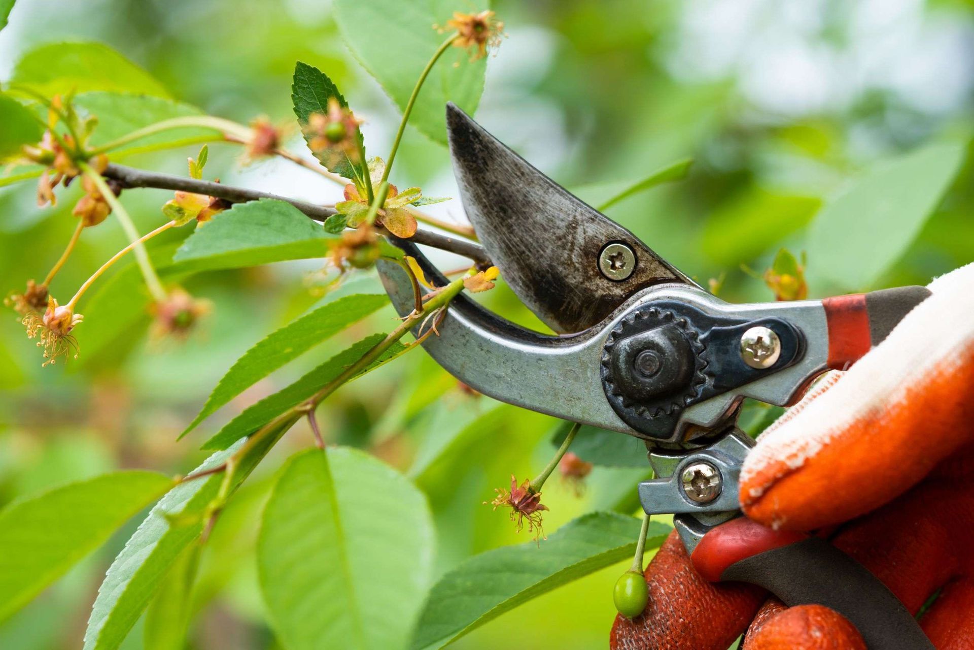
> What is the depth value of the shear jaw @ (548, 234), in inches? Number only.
10.9
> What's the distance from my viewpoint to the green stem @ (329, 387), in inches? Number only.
10.1
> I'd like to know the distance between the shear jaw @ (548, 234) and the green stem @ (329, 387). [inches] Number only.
2.2
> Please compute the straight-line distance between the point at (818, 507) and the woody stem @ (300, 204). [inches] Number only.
4.7
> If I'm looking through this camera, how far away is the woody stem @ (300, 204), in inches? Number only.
10.8
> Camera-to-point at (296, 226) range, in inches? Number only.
9.6
